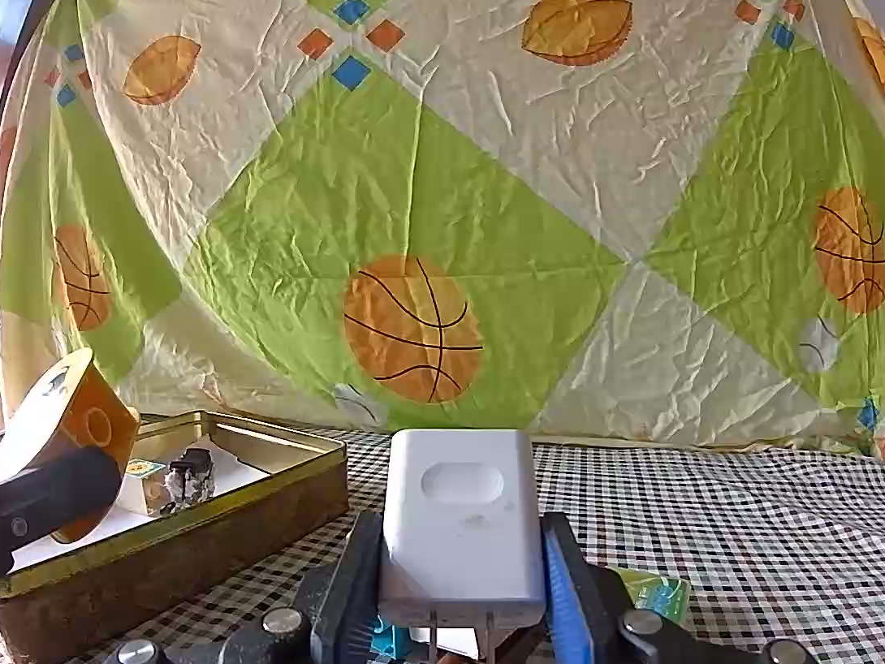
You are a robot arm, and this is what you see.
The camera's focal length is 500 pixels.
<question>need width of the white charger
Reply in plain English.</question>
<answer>About 3.4 centimetres.</answer>
